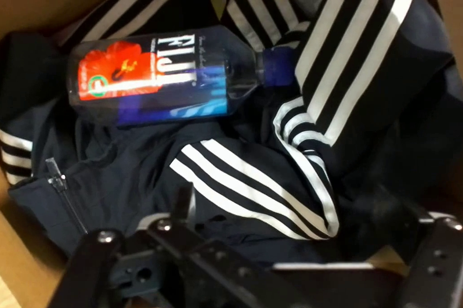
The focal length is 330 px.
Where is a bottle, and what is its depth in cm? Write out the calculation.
Location: (169, 77)
Opposite edges: (175, 32), (186, 118)
Size in the image = √((186 - 175)² + (118 - 32)²) = 87 px
Actual size ≈ 6.9 cm
Depth = focal length · actual size / size in the image = 330 · 6.9 / 87 = 26.2 cm
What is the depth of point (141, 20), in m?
0.297
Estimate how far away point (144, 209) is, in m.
0.322
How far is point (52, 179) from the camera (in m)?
0.271
